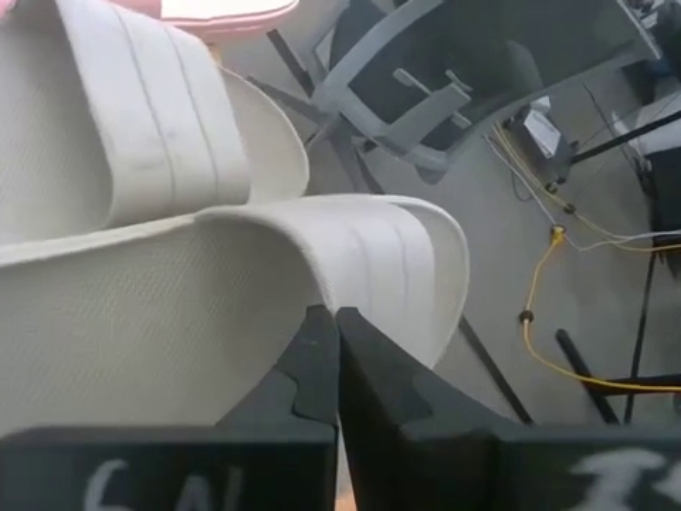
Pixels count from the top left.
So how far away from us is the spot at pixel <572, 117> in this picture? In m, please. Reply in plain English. The spot at pixel <572, 117> lies at roughly 3.41 metres from the camera.
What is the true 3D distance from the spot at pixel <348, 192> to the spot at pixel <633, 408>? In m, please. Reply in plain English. The 3D distance between the spot at pixel <348, 192> and the spot at pixel <633, 408> comes to 2.38 metres.
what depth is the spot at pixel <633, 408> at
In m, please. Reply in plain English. The scene depth at the spot at pixel <633, 408> is 2.92 metres.
